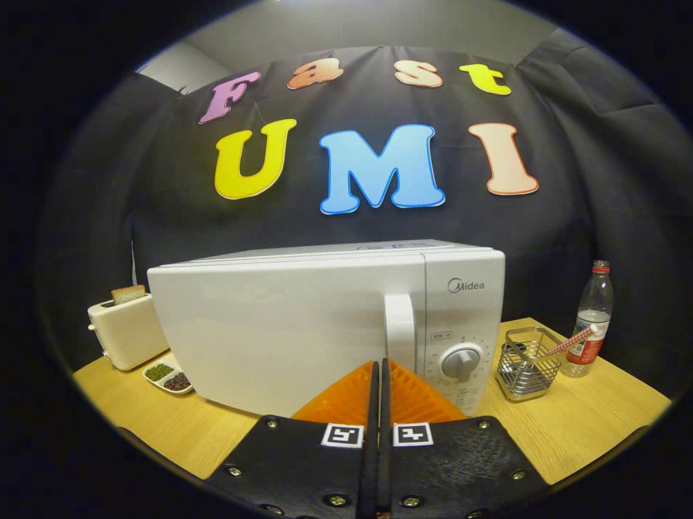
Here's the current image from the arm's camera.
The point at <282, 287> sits 17.5 centimetres from the camera.
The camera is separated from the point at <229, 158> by 67.8 centimetres.
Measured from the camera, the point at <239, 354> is 19.3 centimetres away.
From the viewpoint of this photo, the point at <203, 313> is 19.5 centimetres away.
